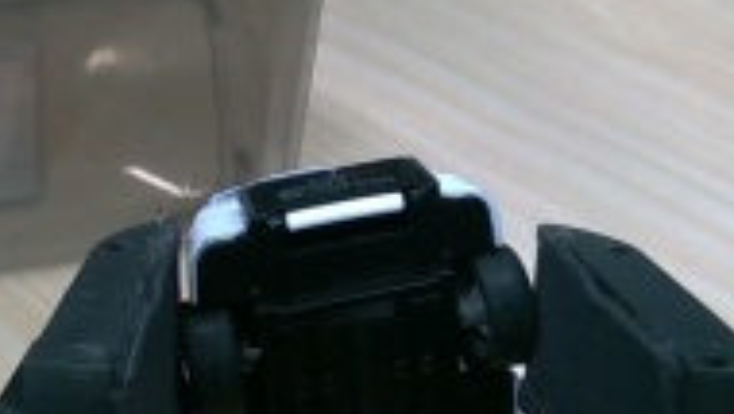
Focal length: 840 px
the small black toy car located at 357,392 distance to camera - 3.7 in
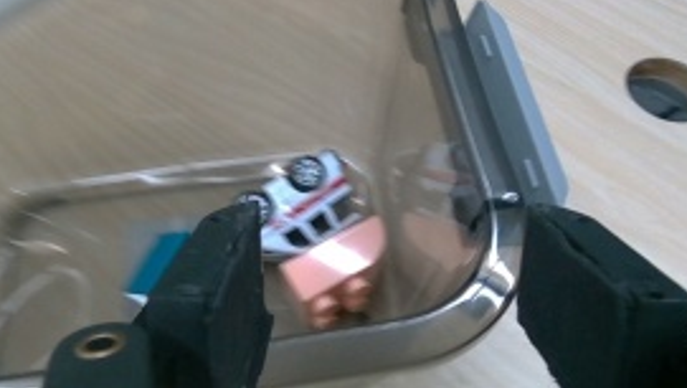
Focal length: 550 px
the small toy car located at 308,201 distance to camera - 9.3 in
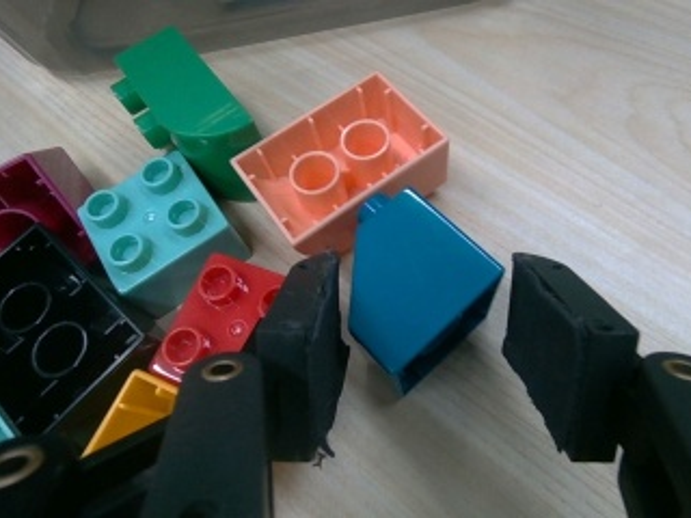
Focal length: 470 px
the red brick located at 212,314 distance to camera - 4.5 in
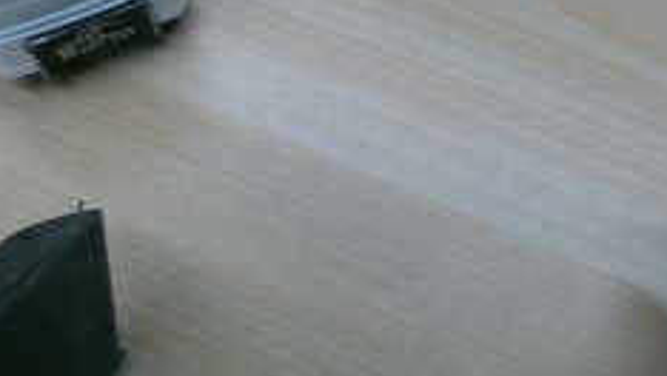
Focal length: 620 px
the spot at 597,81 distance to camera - 4.7 in
